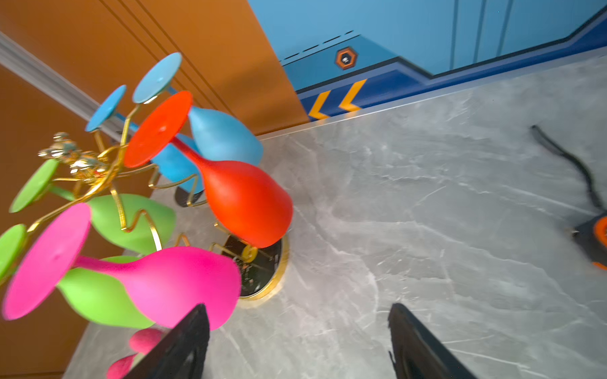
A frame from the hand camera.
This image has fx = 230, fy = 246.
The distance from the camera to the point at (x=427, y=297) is 12.2 inches.
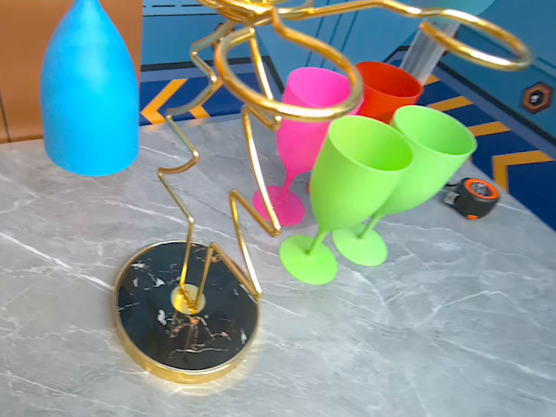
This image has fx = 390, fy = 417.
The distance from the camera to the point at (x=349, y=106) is 5.5 inches.
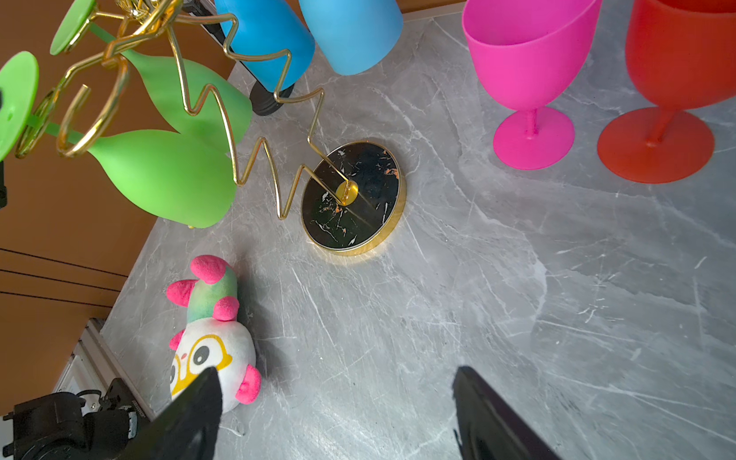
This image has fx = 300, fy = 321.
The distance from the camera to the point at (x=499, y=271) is 12.5 inches.
